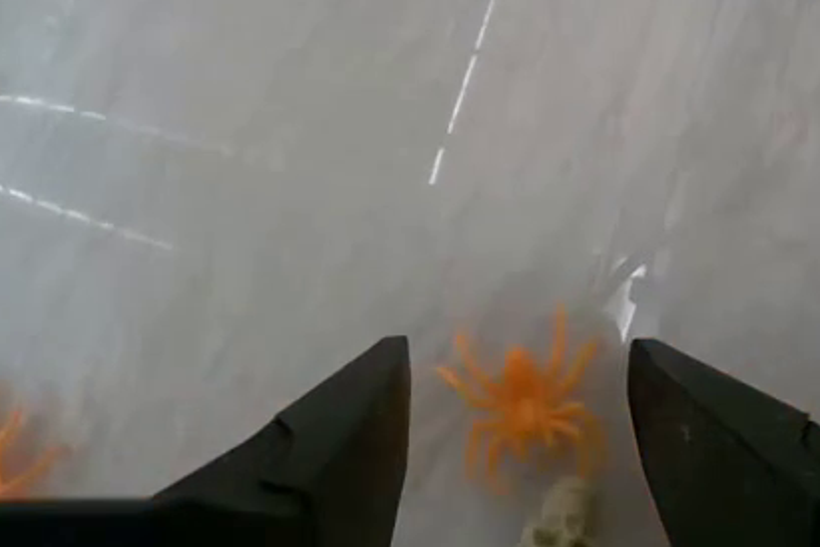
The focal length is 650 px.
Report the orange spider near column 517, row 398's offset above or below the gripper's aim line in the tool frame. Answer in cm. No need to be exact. Down 1 centimetre
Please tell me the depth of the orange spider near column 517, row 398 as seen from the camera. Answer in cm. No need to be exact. 12 centimetres
